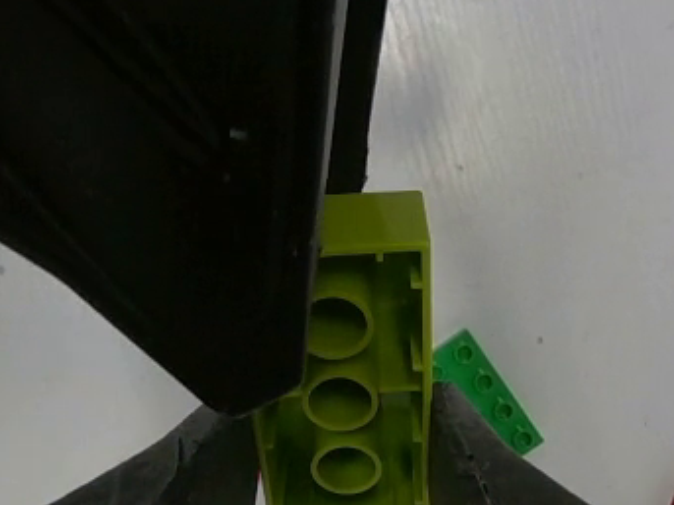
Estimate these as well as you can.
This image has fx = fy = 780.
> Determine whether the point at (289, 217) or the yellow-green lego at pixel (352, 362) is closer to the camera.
the point at (289, 217)
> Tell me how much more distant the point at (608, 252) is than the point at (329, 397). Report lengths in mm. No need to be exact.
around 221 mm
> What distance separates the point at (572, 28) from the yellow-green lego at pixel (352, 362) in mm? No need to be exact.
around 278 mm
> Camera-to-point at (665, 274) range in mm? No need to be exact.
around 354 mm
